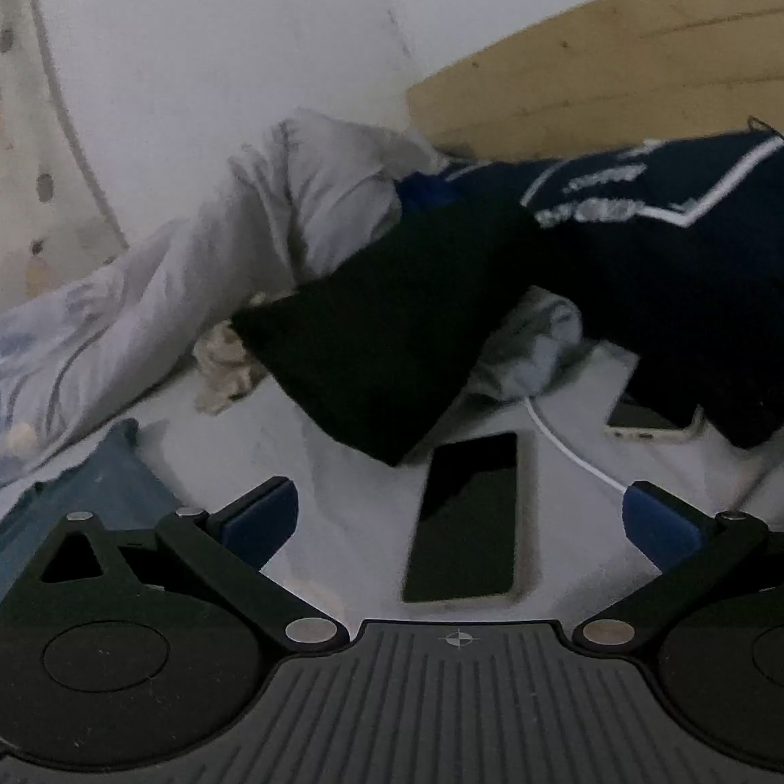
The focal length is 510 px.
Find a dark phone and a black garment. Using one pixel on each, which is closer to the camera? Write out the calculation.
Dark phone: pixel (464, 538), depth ≈ 33.1 cm
Black garment: pixel (374, 346), depth ≈ 44.0 cm
Compare the depths: 33.1 < 44.0
Closer: dark phone
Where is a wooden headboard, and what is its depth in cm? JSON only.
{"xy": [693, 51], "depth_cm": 60.1}
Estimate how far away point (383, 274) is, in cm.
52.0
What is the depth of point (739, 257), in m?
0.35
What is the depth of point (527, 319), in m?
0.47
